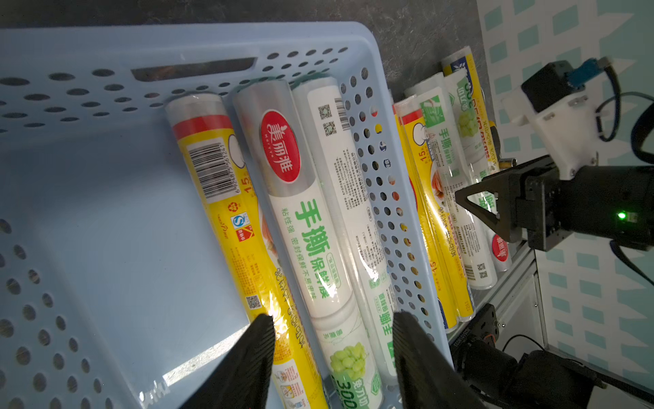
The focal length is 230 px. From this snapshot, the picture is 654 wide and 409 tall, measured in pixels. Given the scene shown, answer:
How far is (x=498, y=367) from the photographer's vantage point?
13.03 inches

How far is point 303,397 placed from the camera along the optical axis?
0.641 feet

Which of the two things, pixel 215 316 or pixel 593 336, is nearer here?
pixel 215 316

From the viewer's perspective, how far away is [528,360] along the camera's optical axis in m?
0.313

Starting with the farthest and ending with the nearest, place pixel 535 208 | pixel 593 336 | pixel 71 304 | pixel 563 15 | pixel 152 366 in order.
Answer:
pixel 593 336 → pixel 563 15 → pixel 535 208 → pixel 152 366 → pixel 71 304

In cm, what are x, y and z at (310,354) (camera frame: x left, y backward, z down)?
(1.7, -20.6, 13.1)

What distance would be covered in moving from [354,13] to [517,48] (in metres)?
0.381

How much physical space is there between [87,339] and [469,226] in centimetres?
40.1

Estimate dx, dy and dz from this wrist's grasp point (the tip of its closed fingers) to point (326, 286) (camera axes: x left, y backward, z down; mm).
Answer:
(2, -103, 20)

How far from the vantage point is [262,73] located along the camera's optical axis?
0.164m

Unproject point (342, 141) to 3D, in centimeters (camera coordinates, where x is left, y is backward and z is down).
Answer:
(-1.2, -20.5, -4.8)

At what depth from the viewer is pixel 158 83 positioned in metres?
0.130

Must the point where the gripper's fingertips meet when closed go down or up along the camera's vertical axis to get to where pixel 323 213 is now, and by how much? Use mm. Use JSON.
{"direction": "up", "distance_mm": 39}

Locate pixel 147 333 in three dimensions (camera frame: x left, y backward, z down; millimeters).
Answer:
(137, -173, 95)

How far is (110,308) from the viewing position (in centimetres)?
16.2

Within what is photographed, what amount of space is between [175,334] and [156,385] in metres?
0.036

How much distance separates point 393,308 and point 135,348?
0.725 feet

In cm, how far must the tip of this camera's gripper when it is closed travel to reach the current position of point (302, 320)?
15.4

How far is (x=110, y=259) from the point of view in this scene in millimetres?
162

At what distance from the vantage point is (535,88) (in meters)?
0.204

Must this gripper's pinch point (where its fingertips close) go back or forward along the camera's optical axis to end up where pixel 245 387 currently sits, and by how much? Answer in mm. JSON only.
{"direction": "back", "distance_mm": 25}

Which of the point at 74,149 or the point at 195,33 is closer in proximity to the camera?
the point at 195,33

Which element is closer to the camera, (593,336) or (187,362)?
(187,362)

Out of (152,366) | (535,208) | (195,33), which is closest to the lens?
(195,33)

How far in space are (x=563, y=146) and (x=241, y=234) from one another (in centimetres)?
28.1

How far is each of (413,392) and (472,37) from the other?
0.526 meters

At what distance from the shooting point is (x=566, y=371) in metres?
0.284
